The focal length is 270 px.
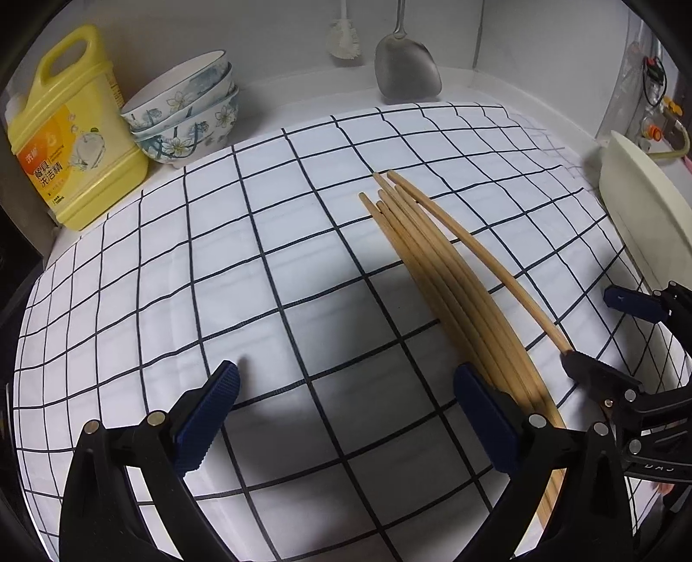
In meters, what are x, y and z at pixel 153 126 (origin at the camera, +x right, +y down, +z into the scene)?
(-0.161, -0.136, 0.145)

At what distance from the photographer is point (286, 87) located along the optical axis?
0.259 meters

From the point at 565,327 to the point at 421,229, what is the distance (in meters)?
0.110

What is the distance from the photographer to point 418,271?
13.8 cm

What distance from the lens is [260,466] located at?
0.300 feet

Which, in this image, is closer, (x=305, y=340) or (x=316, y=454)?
(x=316, y=454)

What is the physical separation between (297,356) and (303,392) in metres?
0.017

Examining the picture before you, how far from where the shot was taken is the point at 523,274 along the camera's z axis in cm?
13.7

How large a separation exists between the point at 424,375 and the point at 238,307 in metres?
0.099

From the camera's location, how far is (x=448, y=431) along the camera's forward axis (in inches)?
3.86

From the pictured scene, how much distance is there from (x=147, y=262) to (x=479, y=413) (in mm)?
211

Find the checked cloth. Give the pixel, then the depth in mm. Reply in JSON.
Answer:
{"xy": [216, 268], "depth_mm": 144}

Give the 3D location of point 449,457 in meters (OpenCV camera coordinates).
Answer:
(0.045, 0.073, 0.092)

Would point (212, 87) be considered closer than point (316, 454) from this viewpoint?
No

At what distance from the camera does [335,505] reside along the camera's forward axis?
0.272 ft

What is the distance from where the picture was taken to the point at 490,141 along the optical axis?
215mm

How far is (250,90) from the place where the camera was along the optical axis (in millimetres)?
242

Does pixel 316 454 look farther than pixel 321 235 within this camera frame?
No
